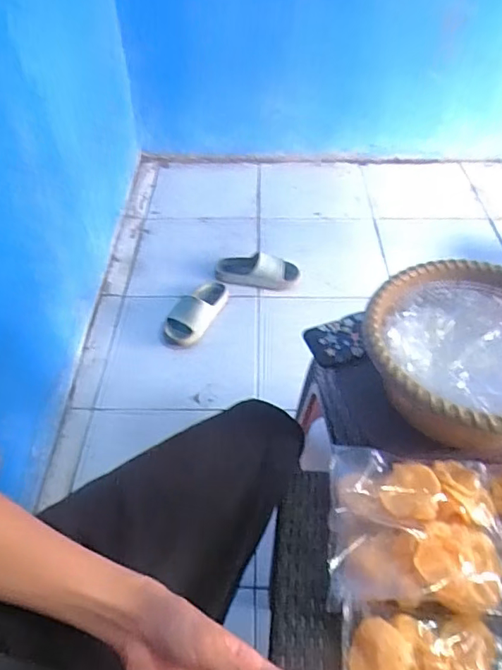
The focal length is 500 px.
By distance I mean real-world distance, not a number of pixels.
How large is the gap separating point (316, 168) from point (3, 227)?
4.787ft

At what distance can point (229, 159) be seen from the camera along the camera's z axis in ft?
6.662

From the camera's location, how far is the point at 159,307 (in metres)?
1.459

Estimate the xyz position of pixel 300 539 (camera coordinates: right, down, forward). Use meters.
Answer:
(0.058, 0.242, 0.593)

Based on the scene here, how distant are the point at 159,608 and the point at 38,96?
1.053 m

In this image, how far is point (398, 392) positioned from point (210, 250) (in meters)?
1.214

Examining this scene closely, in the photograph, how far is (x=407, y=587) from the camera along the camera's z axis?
49.6cm

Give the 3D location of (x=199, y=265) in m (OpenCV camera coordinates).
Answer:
(-0.167, -0.227, 1.644)

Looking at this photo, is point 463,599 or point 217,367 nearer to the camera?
point 463,599

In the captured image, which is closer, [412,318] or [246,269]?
[412,318]

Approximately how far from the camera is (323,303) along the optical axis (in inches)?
58.97

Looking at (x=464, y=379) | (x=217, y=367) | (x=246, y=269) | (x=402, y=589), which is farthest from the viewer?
(x=246, y=269)

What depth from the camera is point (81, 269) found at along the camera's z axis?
1.372 metres

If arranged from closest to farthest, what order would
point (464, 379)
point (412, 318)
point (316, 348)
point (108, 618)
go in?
point (108, 618)
point (464, 379)
point (412, 318)
point (316, 348)

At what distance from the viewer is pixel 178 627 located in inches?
15.28

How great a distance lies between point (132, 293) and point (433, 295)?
1038 mm

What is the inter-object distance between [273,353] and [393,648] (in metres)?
0.941

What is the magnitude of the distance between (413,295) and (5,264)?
29.39 inches

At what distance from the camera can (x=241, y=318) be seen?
1.474 metres

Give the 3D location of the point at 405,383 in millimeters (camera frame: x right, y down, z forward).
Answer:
(174, 54, 563)

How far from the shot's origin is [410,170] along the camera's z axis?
1.997 metres

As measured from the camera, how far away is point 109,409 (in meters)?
1.274

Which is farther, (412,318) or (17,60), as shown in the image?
(17,60)
